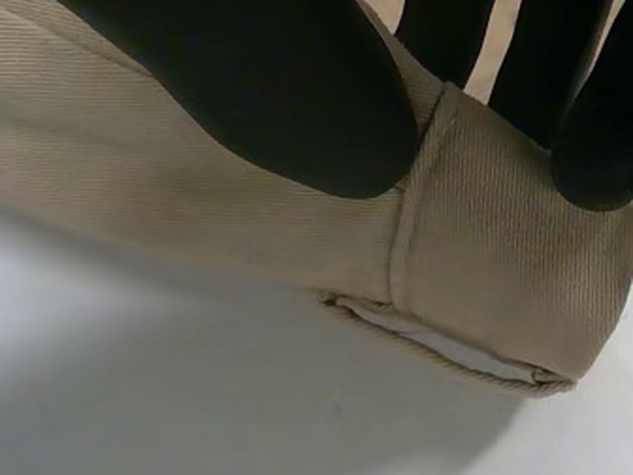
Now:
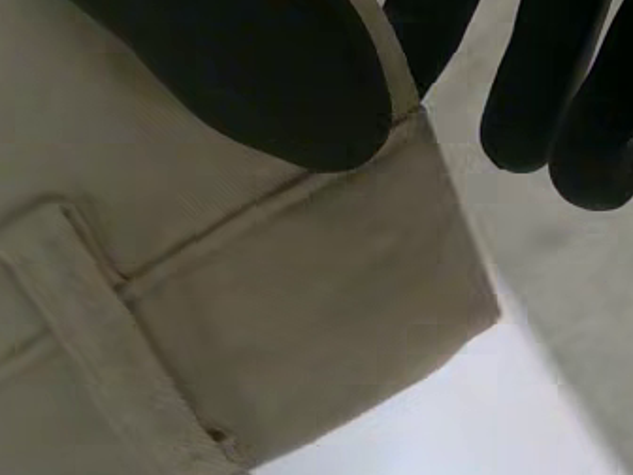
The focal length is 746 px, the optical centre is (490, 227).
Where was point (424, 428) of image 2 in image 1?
out of view
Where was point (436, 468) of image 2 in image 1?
out of view
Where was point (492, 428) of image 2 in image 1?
out of view
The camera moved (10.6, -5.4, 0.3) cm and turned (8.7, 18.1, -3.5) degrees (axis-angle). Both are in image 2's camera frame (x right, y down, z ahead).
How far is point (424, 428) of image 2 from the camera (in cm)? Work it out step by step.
In image 1: out of view, so can't triangulate
Estimated depth ≈ 46.1 cm
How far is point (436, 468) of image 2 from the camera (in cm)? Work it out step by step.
In image 1: out of view, so can't triangulate
Estimated depth ≈ 44.8 cm
